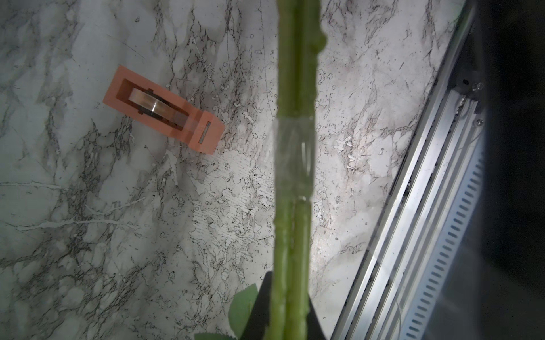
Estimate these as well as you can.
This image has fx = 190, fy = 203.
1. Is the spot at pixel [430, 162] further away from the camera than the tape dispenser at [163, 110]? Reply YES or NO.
YES
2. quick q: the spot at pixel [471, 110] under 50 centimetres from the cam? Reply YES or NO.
YES
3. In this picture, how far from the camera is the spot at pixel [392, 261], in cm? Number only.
29.5
